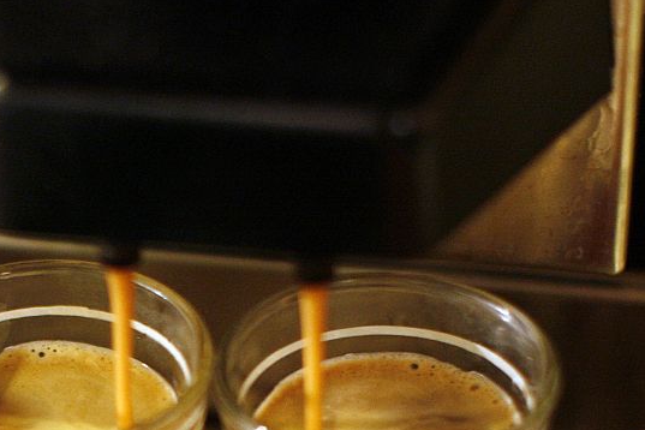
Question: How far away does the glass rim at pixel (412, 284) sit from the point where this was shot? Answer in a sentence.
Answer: From where the picture was taken, the glass rim at pixel (412, 284) is about 36.6 cm away.

